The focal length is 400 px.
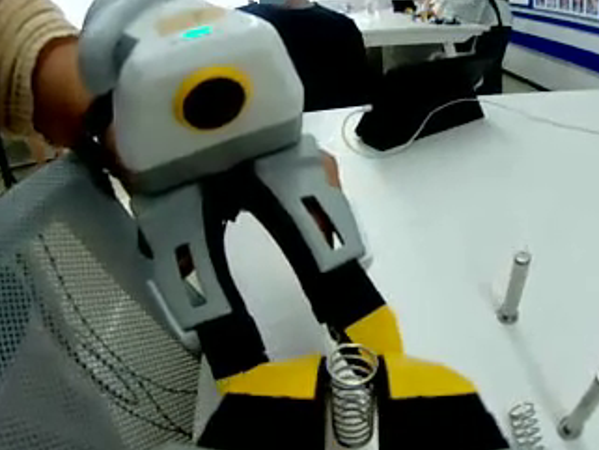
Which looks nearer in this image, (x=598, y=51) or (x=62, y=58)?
(x=62, y=58)

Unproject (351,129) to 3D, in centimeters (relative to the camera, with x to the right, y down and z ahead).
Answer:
(8.2, -15.1, 60.8)

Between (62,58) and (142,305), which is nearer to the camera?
(62,58)

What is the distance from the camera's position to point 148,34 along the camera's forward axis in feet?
0.381

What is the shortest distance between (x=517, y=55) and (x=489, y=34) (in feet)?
6.222

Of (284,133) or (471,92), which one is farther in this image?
(471,92)

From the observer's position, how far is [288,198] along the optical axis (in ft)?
0.526

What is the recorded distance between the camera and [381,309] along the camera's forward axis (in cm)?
14.5

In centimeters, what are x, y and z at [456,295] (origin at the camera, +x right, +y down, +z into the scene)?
(11.9, 5.8, 28.4)

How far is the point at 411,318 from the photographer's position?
274mm

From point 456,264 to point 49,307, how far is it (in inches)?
12.45

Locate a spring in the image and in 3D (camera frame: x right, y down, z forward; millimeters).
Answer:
(351, 398), at (15, 54, 113)

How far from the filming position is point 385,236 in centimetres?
36.4

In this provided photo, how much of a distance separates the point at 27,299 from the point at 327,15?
1041mm

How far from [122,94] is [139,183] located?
4.0 cm

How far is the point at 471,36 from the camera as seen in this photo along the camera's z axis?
5.881ft

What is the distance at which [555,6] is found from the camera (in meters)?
2.410

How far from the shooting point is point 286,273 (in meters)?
0.339
